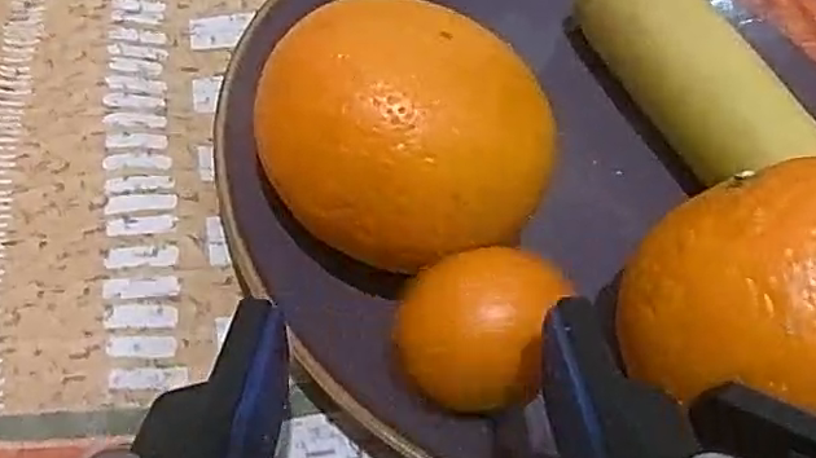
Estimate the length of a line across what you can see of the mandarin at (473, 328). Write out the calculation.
True size ≈ 3.2 cm
Opposite edges: (445, 408), (504, 247)
Apparent size = √((504 − 445)² + (408 − 247)²) = 171 px
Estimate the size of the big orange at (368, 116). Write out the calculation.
True size ≈ 6.0 cm
Opposite edges: (264, 64), (537, 201)
Apparent size = √((537 − 264)² + (201 − 64)²) = 305 px
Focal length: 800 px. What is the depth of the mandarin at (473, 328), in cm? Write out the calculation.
Distance from the camera = focal length × true size ÷ apparent size = 800 × 3.2 ÷ 171 = 15.0 cm
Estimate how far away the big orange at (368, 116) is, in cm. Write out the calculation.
Distance from the camera = focal length × true size ÷ apparent size = 800 × 6.0 ÷ 305 = 15.7 cm
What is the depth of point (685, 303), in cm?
13.2
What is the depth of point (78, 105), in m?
0.194
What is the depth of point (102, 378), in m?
0.150
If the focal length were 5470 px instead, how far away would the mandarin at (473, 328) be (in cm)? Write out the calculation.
Distance from the camera = focal length × true size ÷ apparent size = 5470 × 3.2 ÷ 171 = 102.4 cm
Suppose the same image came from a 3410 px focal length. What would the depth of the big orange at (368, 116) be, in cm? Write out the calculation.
Distance from the camera = focal length × true size ÷ apparent size = 3410 × 6.0 ÷ 305 = 67.1 cm
